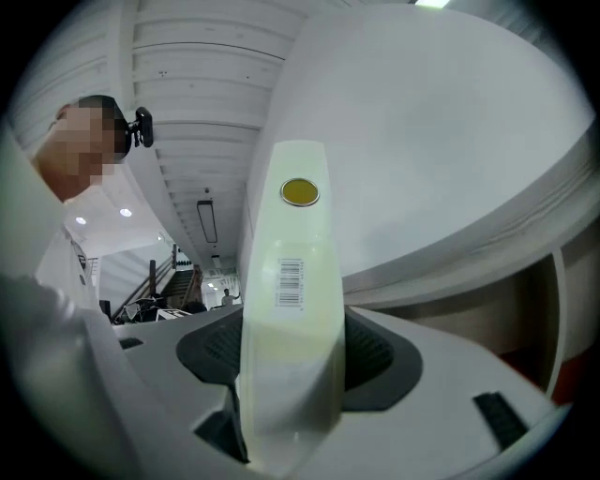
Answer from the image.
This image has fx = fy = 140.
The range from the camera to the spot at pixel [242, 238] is 100.8 inches.
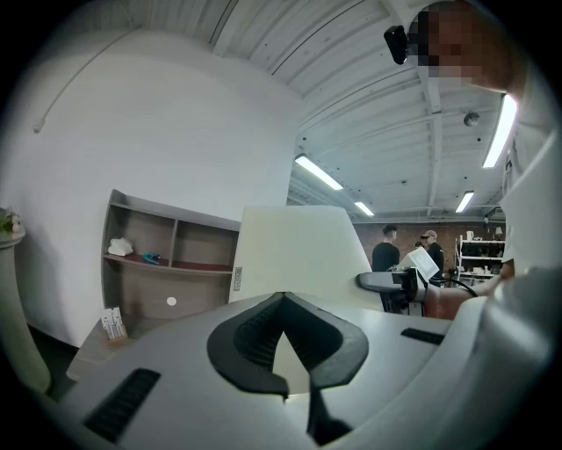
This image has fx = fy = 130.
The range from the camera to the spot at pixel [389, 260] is 56.8 inches.
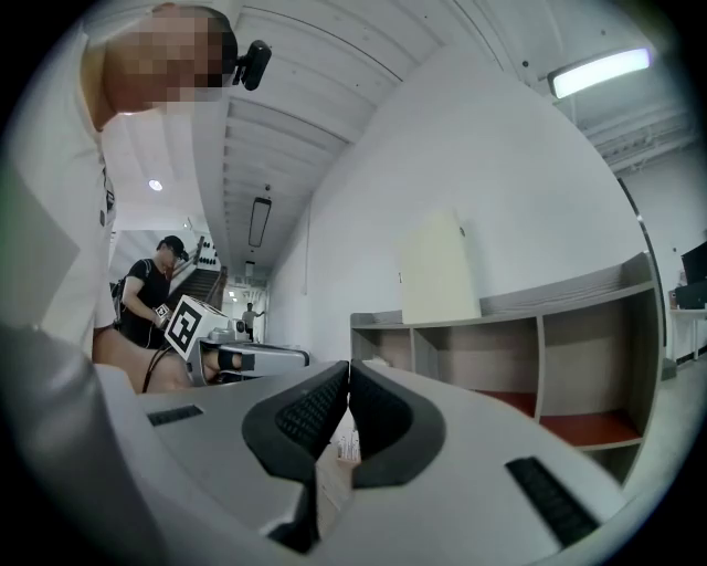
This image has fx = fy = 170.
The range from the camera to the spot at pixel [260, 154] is 54.8 inches.
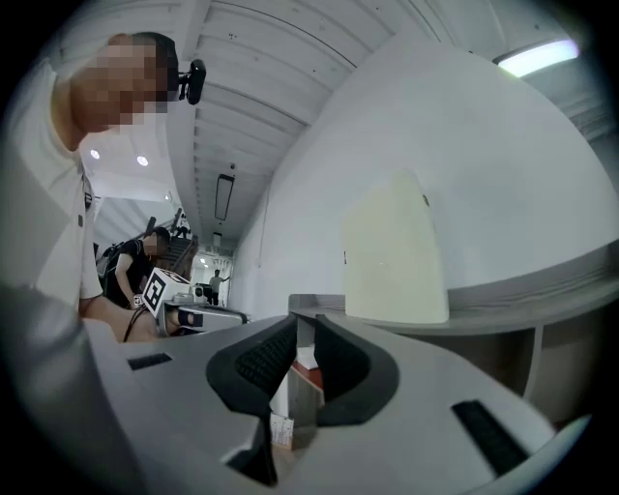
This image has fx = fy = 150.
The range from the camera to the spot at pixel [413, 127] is 13.9 inches.
